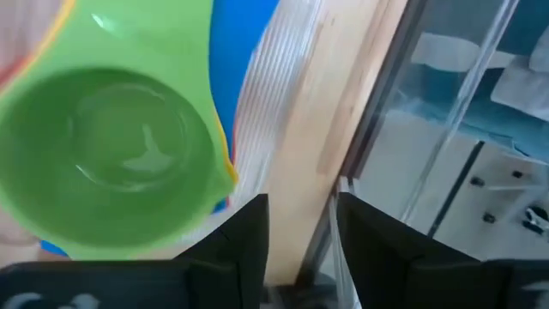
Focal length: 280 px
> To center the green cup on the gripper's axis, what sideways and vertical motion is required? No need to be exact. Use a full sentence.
To point right at the green cup, I need to shift 82 mm to the left and 7 mm up.
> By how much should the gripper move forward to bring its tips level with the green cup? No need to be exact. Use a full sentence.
The remaining forward travel before the fingers are even with the green cup is 17 mm.
